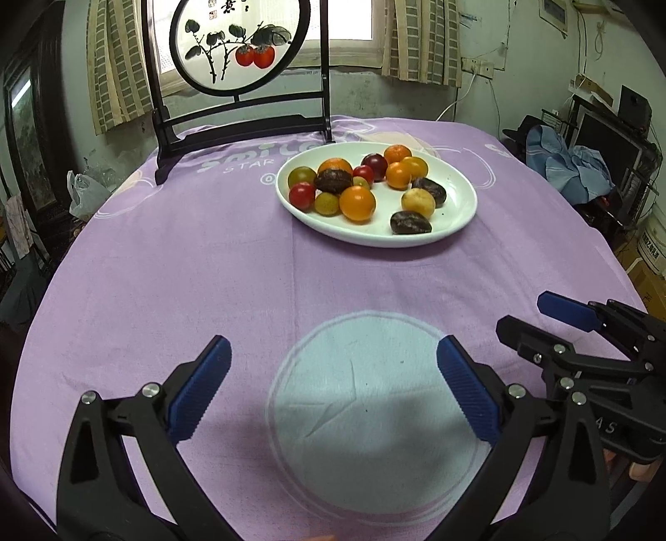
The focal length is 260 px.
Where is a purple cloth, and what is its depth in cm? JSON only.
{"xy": [187, 271], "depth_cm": 23.6}
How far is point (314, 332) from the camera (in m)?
0.193
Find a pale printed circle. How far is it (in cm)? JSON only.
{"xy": [375, 416], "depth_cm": 14.7}
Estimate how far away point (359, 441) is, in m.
0.136
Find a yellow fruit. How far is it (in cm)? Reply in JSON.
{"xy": [418, 202], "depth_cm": 25.6}
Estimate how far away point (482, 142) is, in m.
0.468
